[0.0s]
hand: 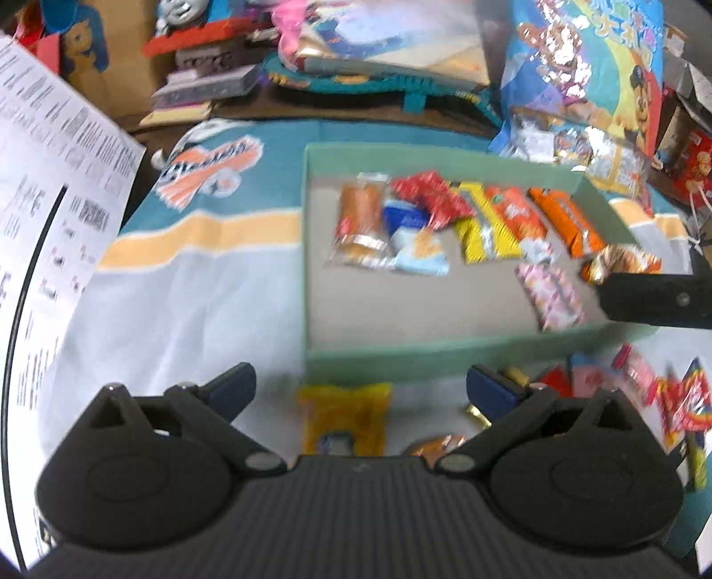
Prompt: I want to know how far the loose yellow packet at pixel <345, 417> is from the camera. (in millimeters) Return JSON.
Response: {"estimate_mm": 199}

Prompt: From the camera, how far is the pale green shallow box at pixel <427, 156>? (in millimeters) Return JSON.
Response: {"estimate_mm": 348}

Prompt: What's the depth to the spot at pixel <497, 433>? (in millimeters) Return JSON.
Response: {"estimate_mm": 70}

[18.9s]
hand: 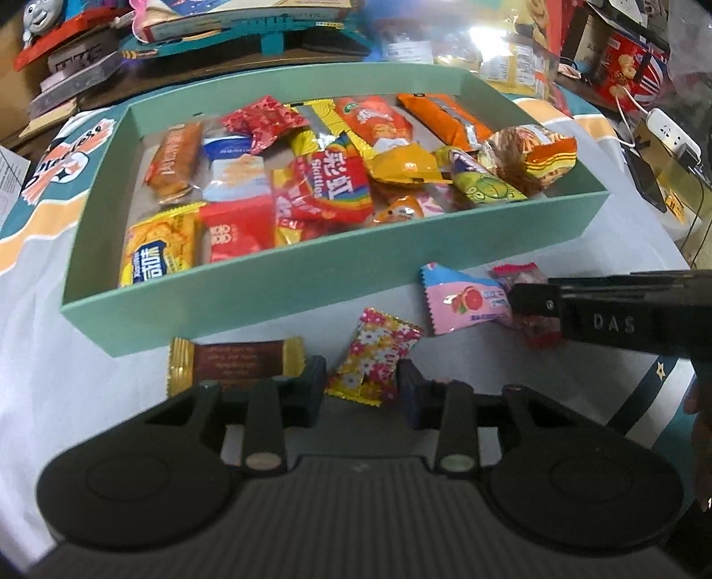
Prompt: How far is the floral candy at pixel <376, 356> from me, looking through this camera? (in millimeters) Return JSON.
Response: {"estimate_mm": 168}

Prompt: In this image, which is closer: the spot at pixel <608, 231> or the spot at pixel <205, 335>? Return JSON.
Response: {"estimate": "spot at pixel <205, 335>"}

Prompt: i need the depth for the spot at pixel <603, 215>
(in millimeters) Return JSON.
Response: {"estimate_mm": 280}

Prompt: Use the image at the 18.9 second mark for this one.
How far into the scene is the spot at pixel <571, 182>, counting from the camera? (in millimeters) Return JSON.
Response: {"estimate_mm": 245}

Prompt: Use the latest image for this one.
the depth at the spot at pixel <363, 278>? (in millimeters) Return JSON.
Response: {"estimate_mm": 182}

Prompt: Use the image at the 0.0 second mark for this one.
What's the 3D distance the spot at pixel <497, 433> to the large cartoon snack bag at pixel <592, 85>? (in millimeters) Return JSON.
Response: {"estimate_mm": 579}

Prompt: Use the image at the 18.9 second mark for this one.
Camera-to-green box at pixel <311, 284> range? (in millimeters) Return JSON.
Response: {"estimate_mm": 170}

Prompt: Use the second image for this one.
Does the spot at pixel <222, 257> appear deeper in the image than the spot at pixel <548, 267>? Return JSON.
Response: {"estimate": false}

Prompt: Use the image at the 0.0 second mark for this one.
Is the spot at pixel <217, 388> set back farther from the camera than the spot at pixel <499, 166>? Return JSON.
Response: {"estimate": false}

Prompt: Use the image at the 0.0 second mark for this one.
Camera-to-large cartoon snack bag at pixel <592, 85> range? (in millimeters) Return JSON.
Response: {"estimate_mm": 363}

